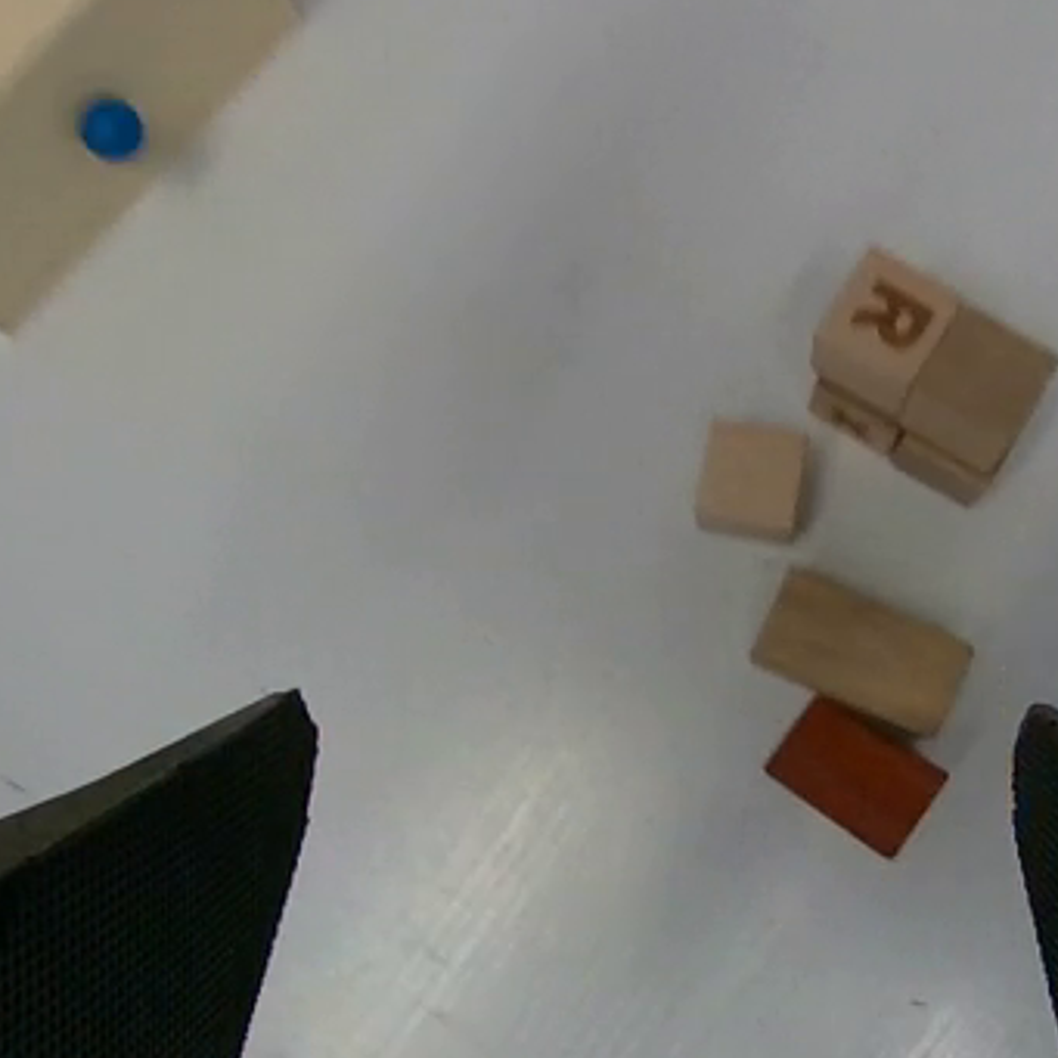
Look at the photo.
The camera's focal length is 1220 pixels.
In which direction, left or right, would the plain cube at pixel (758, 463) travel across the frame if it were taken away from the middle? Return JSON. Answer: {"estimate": "right"}
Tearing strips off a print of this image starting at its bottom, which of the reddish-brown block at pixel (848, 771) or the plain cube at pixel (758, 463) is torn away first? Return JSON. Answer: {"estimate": "the reddish-brown block"}
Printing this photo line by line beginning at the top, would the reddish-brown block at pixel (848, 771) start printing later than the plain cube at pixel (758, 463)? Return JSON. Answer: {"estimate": "yes"}
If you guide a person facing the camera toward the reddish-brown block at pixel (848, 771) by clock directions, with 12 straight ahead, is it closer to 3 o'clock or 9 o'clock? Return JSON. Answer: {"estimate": "9 o'clock"}
